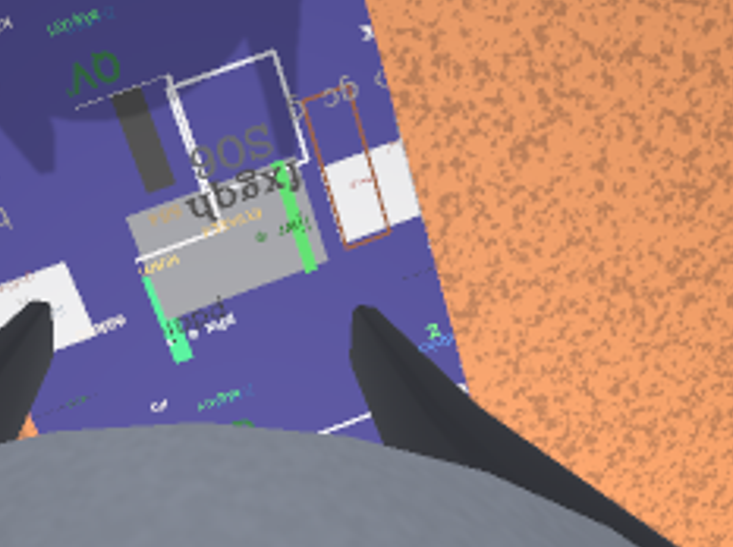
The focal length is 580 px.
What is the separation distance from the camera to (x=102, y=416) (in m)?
0.197

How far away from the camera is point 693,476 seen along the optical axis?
13.71 inches

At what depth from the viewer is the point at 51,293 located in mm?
174

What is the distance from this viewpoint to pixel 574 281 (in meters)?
0.282

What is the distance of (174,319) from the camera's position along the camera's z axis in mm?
193

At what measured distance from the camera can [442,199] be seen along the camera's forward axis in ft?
0.803

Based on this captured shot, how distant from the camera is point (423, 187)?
0.240 meters
